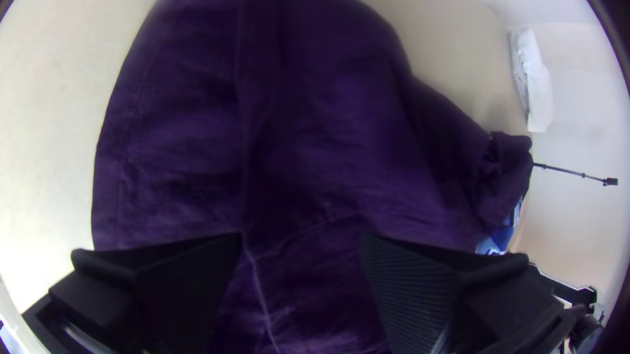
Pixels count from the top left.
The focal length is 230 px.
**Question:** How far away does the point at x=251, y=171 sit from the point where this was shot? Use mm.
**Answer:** 120

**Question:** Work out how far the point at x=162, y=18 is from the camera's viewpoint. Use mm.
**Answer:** 89

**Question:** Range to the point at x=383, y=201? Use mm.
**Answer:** 145

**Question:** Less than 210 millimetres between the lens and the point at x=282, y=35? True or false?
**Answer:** True

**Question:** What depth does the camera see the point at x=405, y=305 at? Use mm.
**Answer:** 70

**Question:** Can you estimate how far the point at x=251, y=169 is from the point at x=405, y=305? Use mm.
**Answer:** 98

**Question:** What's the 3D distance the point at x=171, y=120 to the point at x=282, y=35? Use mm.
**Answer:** 81

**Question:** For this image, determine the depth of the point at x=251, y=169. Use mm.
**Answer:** 120

